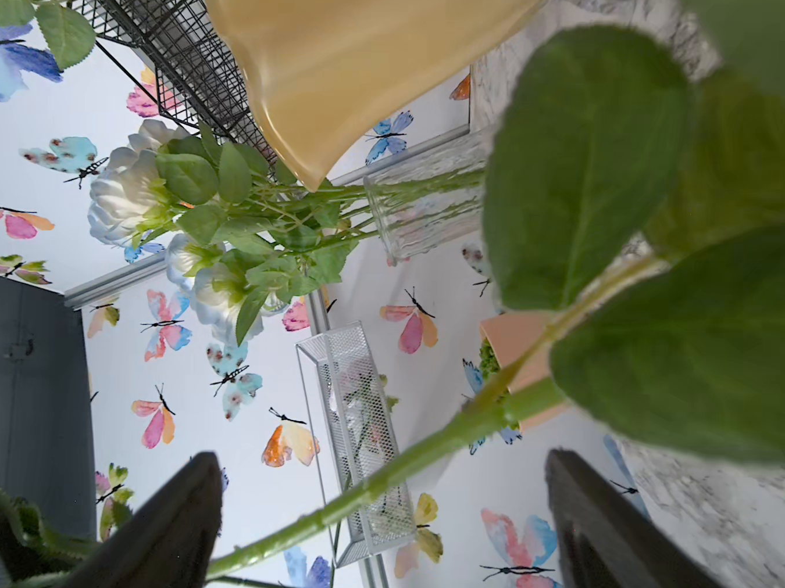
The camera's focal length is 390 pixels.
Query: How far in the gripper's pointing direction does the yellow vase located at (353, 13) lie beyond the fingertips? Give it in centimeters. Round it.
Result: Still 16 cm.
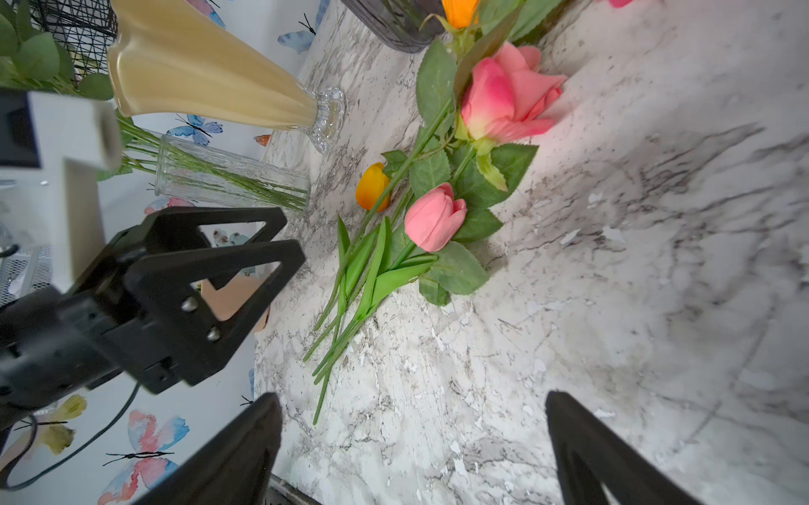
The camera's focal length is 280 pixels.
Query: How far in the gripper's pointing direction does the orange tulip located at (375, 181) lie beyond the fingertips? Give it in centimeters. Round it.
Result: Still 21 cm.
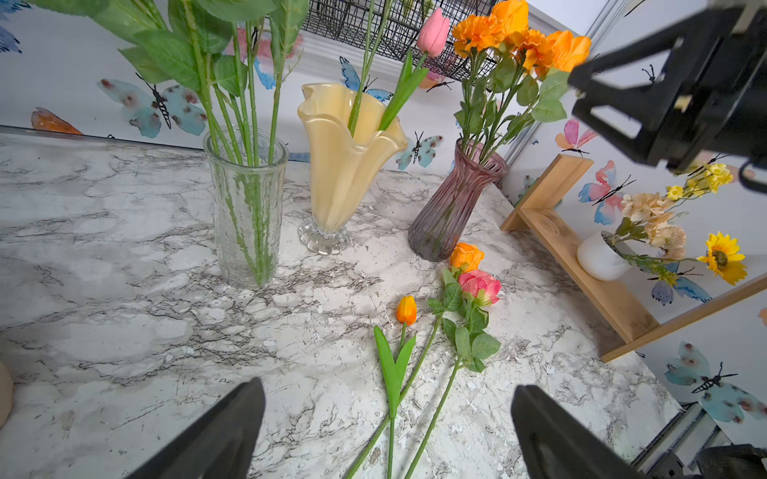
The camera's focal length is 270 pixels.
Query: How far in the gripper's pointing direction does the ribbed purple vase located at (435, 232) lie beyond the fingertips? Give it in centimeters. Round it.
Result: Still 40 cm.
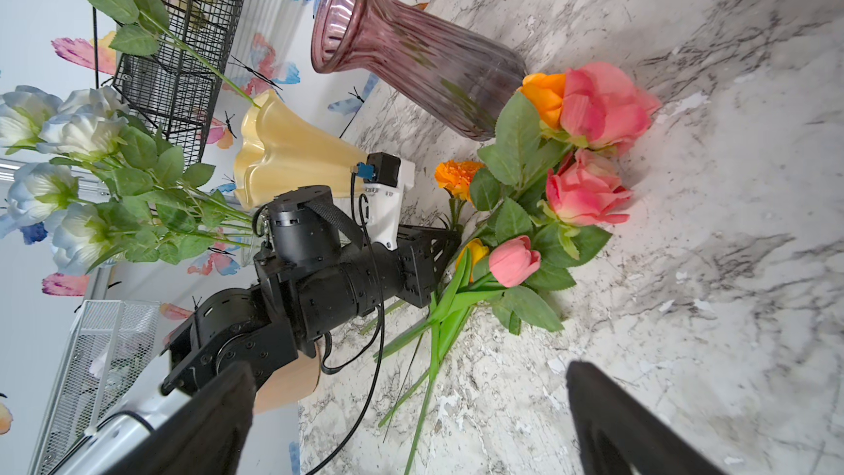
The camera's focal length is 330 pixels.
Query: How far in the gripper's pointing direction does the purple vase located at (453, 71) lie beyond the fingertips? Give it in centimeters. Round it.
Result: Still 27 cm.
